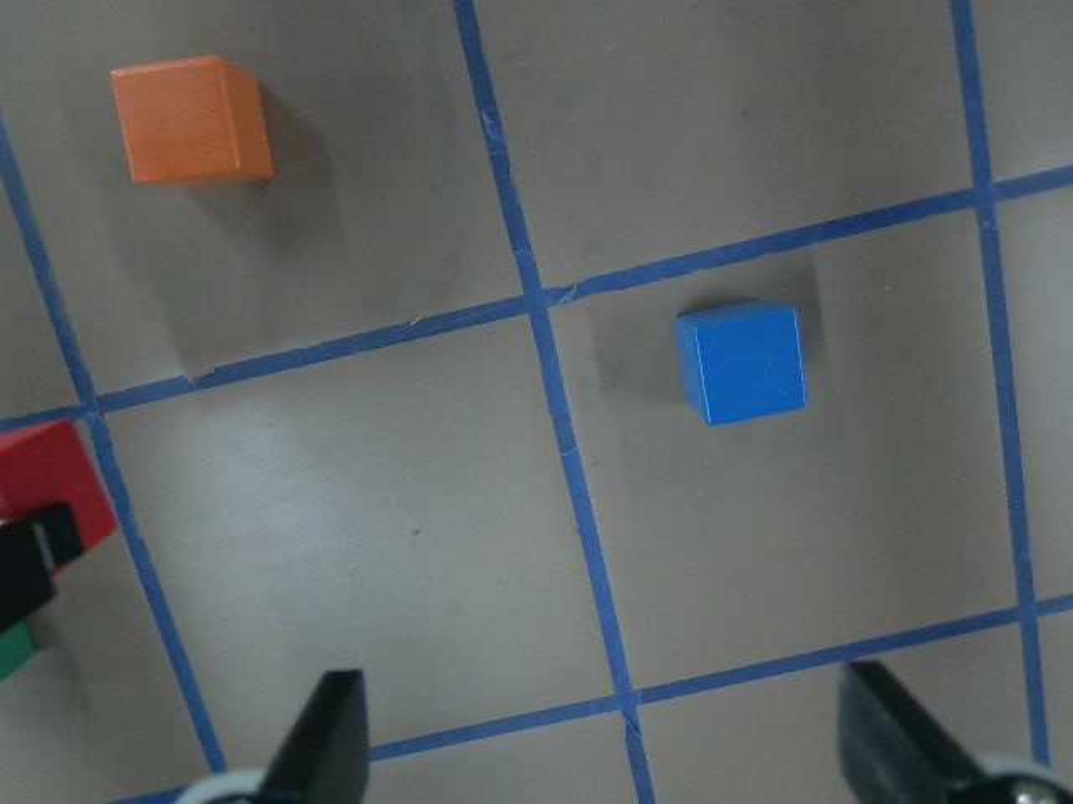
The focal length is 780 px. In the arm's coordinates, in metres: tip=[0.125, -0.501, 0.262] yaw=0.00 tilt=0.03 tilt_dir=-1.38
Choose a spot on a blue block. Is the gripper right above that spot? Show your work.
Blue block: at (743, 367)
Going straight down, the gripper lands at: (560, 438)
Error right in the image ≈ 0.085 m
Error up in the image ≈ 0.042 m
Image right, in the arm's axes = (cos(yaw), sin(yaw)) = (cos(0.00), sin(0.00)) = (1.000, 0.000)
Image up, in the arm's axes = (-sin(yaw), cos(yaw)) = (0.000, 1.000)
Move = error right × image right + error up × image up = 0.085 × (1.000, 0.000) + 0.042 × (0.000, 1.000) = (0.085, 0.042) m
Goal = tip + move = (0.125, -0.501) + (0.085, 0.042) = (0.210, -0.459) m
Distance to move = √(0.085² + 0.042²) = 0.095 m
Lined up (within 0.02 m)? 0.095 ≥ 0.02, so no
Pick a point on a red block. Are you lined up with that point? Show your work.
Red block: at (46, 468)
Going straight down, the gripper lands at: (560, 438)
Error right in the image ≈ -0.216 m
Error up in the image ≈ 0.011 m (as if seen from straight overhead; perspective puts the point's pixel below the landing spot)
Image right, in the arm's axes = (cos(yaw), sin(yaw)) = (cos(0.00), sin(0.00)) = (1.000, 0.000)
Image up, in the arm's axes = (-sin(yaw), cos(yaw)) = (0.000, 1.000)
Move = error right × image right + error up × image up = -0.216 × (1.000, 0.000) + 0.011 × (0.000, 1.000) = (-0.216, 0.011) m
Goal = tip + move = (0.125, -0.501) + (-0.216, 0.011) = (-0.091, -0.490) m
Distance to move = √((-0.216)² + 0.011²) = 0.216 m
Lined up (within 0.02 m)? 0.216 ≥ 0.02, so no
